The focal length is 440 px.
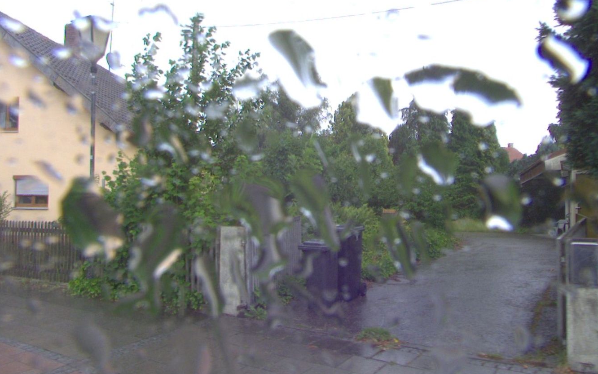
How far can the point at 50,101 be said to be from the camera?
51.8ft

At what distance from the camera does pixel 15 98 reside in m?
16.1

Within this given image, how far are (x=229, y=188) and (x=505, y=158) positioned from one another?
103ft

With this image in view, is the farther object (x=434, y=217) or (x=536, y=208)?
(x=536, y=208)

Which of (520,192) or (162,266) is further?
(520,192)

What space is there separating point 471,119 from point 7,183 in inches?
1364

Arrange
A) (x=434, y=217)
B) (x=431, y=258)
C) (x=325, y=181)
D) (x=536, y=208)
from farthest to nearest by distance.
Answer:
(x=536, y=208)
(x=434, y=217)
(x=325, y=181)
(x=431, y=258)

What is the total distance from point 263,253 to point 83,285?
120 inches

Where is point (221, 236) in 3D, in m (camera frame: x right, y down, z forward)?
(-1.02, 0.64, 5.88)

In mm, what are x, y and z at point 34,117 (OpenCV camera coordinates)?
(-9118, -2293, 15840)

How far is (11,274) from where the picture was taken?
8.40 metres

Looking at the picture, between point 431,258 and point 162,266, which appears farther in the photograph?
point 431,258

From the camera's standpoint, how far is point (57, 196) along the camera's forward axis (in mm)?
15541

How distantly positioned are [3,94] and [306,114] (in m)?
27.9

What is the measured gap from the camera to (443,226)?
18.4 metres

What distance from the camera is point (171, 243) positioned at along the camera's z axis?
6263 mm

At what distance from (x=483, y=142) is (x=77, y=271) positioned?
121ft

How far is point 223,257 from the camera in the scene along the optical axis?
579 cm

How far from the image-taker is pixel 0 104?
16370 millimetres

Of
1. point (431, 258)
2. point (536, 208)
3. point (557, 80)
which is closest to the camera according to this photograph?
point (557, 80)

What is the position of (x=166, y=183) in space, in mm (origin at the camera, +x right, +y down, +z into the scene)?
(-1947, -43, 6640)

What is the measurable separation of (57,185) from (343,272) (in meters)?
12.9

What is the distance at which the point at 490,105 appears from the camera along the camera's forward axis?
128 feet
